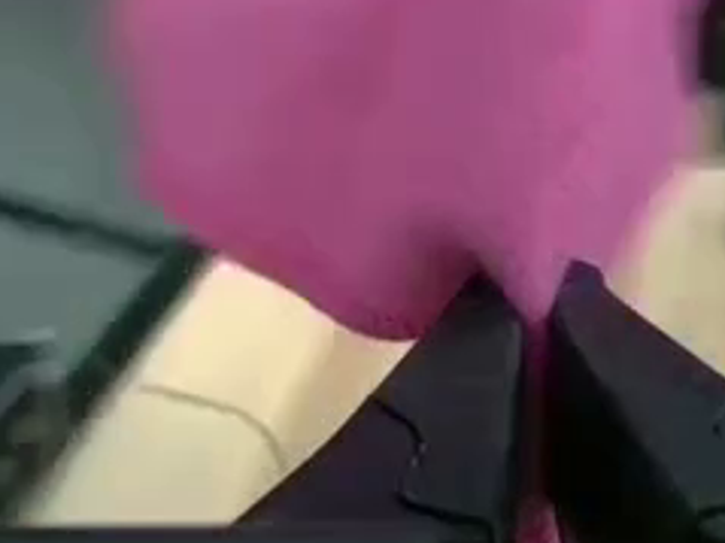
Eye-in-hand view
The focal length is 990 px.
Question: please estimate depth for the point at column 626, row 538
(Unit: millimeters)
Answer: About 74 mm from the camera.

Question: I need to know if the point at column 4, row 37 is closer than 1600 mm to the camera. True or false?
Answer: False.

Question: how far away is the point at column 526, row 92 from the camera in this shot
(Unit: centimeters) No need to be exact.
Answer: About 10 cm.

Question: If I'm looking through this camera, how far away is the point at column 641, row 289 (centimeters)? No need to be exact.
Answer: Depth: 45 cm.

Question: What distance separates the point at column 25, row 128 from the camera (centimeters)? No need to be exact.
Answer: Depth: 200 cm.

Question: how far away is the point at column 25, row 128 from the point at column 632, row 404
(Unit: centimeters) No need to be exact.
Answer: Close to 207 cm.

